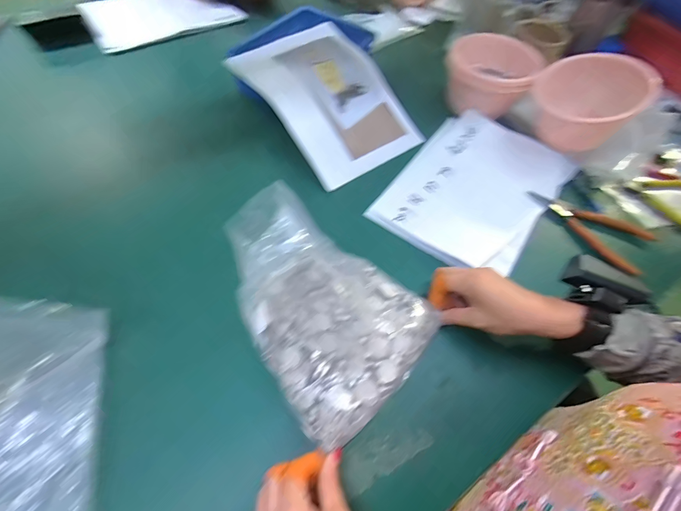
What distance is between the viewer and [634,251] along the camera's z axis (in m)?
0.477

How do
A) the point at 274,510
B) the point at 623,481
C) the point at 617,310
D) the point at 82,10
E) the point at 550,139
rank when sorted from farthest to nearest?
1. the point at 82,10
2. the point at 550,139
3. the point at 617,310
4. the point at 274,510
5. the point at 623,481

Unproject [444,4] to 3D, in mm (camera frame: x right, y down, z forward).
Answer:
(270, -652, 836)

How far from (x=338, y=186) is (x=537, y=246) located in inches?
12.63

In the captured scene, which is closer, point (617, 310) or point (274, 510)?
point (274, 510)

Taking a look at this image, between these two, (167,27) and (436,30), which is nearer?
(167,27)

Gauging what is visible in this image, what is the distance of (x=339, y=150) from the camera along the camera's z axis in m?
0.511

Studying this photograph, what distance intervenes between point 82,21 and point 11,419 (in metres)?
0.787

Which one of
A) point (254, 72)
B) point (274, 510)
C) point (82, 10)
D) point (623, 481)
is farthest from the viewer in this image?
point (82, 10)

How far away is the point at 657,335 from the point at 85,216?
775mm

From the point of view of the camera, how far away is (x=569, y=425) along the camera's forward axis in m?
0.256

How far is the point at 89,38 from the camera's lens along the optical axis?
0.685m

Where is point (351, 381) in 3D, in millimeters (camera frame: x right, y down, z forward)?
(10, 116, 297)

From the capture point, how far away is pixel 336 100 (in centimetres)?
51.8

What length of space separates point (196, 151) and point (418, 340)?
51.7cm

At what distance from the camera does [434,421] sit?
0.334 m

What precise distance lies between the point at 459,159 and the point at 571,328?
33.2 centimetres

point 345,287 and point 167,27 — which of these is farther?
point 167,27

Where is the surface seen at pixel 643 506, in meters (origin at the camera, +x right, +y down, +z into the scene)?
(0.163, 0.135, 0.173)

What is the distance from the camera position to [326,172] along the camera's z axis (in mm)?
493

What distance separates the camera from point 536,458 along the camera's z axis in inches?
10.00

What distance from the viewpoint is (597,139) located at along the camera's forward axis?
505 mm

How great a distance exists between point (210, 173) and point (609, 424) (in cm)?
63.8
